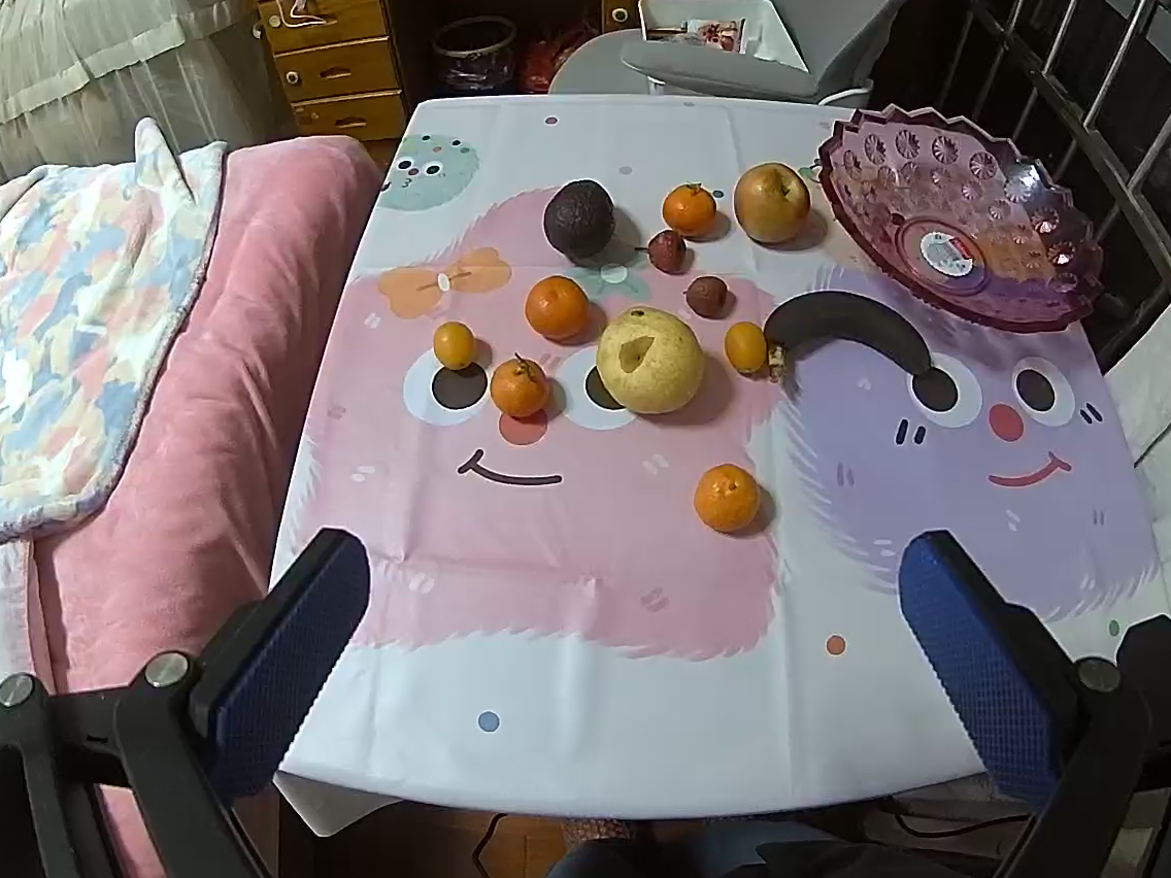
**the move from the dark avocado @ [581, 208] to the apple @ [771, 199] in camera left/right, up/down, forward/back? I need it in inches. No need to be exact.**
right 6 in, up 1 in, forward 0 in

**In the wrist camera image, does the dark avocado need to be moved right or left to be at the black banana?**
right

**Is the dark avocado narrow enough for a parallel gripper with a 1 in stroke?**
nope

